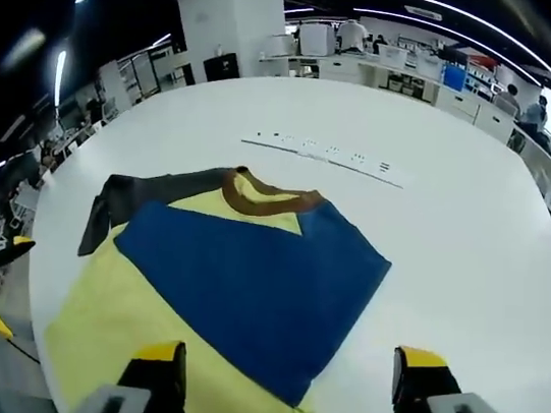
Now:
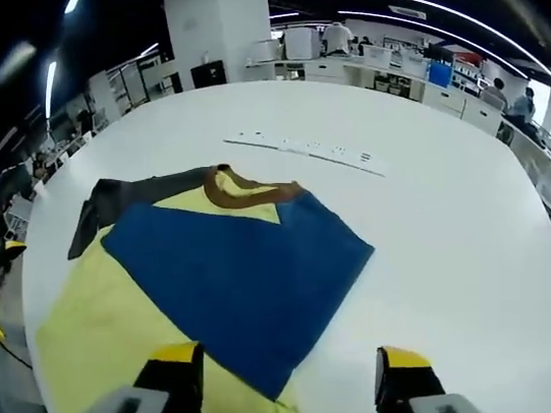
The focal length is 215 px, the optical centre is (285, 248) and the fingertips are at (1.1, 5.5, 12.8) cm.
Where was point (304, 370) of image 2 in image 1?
[322, 380]
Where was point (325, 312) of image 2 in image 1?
[344, 324]
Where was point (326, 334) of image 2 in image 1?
[345, 345]
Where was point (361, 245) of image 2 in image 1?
[379, 260]
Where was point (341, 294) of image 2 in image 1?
[360, 307]
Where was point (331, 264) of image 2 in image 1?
[351, 278]
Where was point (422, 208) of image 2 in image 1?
[436, 221]
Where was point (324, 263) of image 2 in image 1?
[344, 277]
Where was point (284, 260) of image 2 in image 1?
[305, 272]
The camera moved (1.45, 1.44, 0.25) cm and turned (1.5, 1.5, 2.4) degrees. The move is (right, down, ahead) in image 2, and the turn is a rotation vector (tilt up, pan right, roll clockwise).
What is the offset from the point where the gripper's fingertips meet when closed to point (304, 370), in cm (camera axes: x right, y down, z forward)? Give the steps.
In image 1: (322, 380)
Lens distortion: too large to triangulate
Depth ≈ 13.5 cm
Right of the camera ≈ 1.3 cm
Down from the camera ≈ 8.7 cm
Offset = (right, down, depth) - fingertips = (1.3, 8.7, 13.5) - (1.1, 5.5, 12.8) = (0.2, 3.2, 0.7) cm
Between the fingers? no
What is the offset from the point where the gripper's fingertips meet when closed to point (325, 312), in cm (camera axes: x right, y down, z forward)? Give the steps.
In image 1: (344, 324)
Lens distortion: too large to triangulate
Depth ≈ 15.4 cm
Right of the camera ≈ 3.0 cm
Down from the camera ≈ 4.8 cm
Offset = (right, down, depth) - fingertips = (3.0, 4.8, 15.4) - (1.1, 5.5, 12.8) = (1.9, -0.7, 2.6) cm
Between the fingers? no
